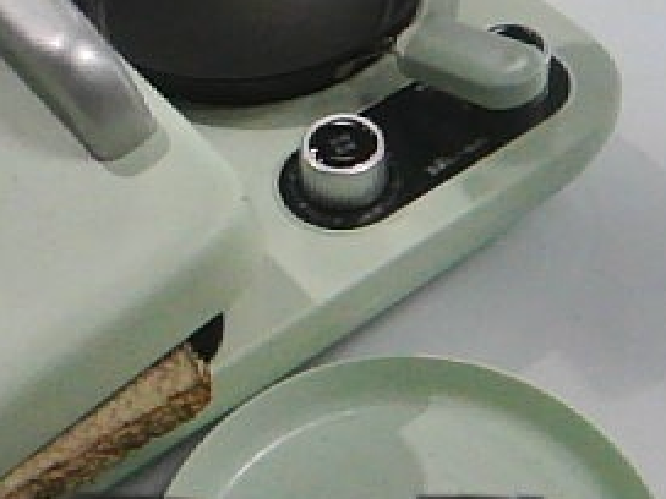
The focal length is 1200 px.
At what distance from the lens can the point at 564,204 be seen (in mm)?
537

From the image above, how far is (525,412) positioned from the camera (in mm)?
454

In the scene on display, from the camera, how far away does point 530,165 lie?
472mm

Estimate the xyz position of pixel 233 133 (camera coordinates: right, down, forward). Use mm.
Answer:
(-40, -47, 489)

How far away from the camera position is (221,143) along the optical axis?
48.6 centimetres

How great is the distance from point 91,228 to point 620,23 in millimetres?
328

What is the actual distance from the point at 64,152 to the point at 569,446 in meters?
0.211

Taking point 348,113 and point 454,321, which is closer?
point 348,113

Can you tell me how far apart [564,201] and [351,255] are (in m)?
0.134

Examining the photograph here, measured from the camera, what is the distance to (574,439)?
1.461 feet

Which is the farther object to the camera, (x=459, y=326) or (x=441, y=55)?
(x=459, y=326)

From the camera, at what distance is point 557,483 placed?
17.45 inches

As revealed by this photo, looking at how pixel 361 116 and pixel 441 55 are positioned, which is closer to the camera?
pixel 441 55

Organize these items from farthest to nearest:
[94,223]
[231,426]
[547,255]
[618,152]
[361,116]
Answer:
[618,152]
[547,255]
[361,116]
[231,426]
[94,223]

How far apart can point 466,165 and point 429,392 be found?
0.090m

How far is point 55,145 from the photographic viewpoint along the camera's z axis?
1.324 feet

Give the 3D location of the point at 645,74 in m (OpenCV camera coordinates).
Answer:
(0.149, -0.083, 0.582)

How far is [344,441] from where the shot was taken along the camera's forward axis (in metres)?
0.456

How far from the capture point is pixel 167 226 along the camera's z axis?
15.05 inches

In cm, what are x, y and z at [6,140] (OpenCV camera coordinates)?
(-11.1, -3.7, 40.8)

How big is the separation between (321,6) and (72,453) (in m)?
0.248

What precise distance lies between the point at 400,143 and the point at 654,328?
13.0 cm

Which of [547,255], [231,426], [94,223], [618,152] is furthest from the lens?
[618,152]
